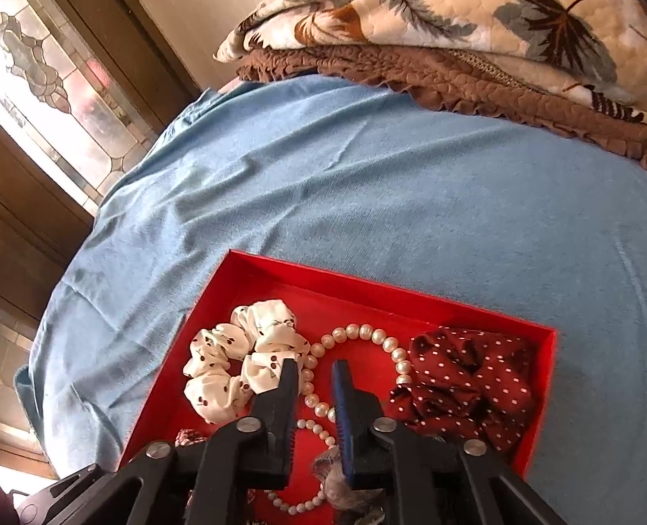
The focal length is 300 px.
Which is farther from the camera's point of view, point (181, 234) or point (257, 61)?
point (257, 61)

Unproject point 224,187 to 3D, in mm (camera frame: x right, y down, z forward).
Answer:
(-118, -92, 335)

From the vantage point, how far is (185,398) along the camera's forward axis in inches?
7.59

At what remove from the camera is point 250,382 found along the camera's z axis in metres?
0.16

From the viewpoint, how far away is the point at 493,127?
0.912 feet

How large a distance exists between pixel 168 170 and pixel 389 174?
385 millimetres

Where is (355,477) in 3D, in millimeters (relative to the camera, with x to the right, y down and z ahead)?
(8, 51, 57)

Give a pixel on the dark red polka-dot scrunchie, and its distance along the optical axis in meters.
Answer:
[465,382], 0.121 meters

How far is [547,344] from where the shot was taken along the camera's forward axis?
12.3 cm

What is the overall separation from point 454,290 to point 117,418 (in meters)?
0.32

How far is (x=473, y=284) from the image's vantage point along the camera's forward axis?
7.47 inches

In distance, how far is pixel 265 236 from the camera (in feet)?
0.88

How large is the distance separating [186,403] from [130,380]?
0.274 ft

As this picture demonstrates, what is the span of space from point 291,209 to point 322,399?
7.00 inches

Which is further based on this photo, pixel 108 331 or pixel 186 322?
pixel 108 331

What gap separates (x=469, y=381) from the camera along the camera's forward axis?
121 mm

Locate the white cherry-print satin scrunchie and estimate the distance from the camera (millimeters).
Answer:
[240,358], 180 millimeters

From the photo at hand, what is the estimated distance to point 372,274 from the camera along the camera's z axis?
0.22 meters

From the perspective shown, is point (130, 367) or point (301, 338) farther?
point (130, 367)
